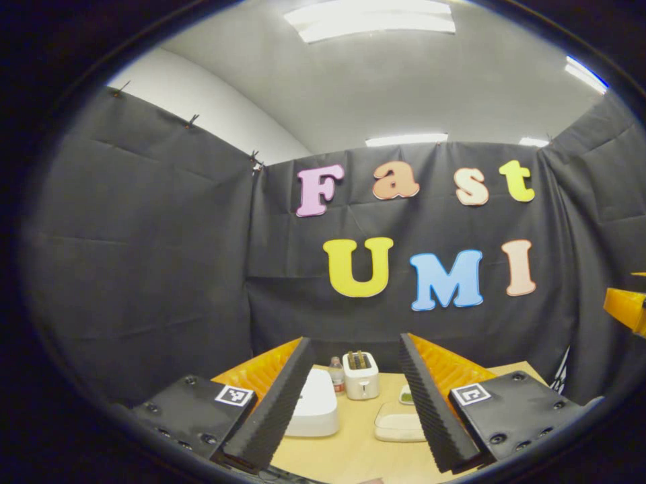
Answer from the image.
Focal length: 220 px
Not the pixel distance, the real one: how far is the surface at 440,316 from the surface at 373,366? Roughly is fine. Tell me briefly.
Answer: It comes to 0.44 m.
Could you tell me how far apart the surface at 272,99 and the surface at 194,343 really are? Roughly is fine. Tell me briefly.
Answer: Close to 3.05 m.
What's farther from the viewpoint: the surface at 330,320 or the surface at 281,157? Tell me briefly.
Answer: The surface at 281,157 is deeper.
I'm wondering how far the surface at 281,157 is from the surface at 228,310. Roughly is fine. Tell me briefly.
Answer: approx 2.37 m
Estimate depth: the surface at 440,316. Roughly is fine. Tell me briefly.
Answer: I'd estimate 0.89 m.
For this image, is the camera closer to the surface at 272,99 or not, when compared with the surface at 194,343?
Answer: No.
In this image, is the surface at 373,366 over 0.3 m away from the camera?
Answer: Yes.
